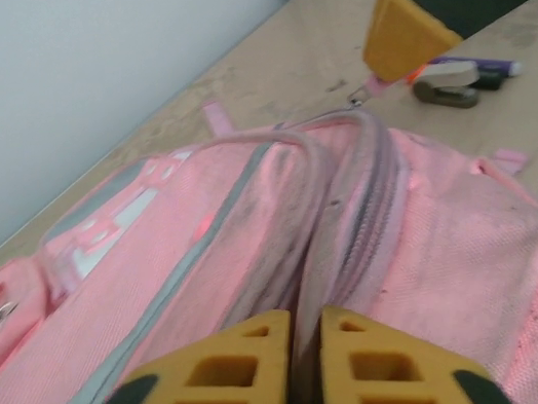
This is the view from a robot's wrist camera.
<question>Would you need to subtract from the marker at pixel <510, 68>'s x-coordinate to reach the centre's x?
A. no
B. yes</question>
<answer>B</answer>
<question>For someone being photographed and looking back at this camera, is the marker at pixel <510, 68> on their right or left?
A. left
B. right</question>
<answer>A</answer>
